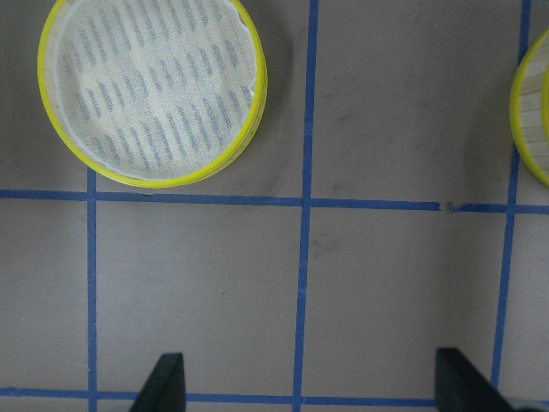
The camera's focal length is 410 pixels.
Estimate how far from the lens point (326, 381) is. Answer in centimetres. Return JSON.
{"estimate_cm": 49.6}
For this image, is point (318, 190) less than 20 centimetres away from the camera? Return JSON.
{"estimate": false}
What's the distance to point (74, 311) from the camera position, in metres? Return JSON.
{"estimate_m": 0.486}
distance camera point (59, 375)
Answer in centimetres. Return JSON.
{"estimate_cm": 49.5}
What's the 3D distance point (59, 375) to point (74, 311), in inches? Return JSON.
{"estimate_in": 3.3}
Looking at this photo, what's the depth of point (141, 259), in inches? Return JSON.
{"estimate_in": 18.9}
